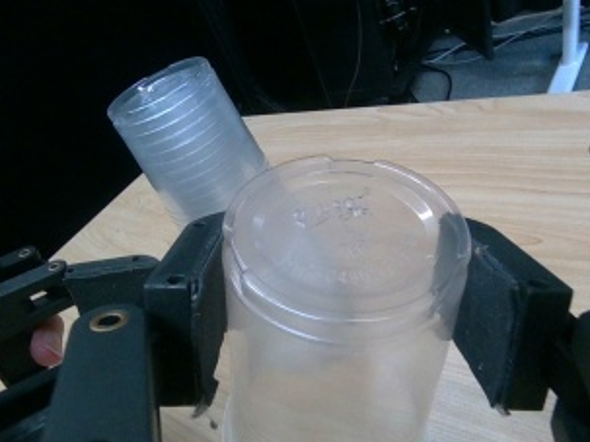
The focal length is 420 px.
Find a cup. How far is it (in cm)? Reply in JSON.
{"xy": [347, 242], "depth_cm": 8.7}
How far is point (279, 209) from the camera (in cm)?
9.3
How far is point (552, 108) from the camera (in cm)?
36.7
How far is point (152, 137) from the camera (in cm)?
17.6
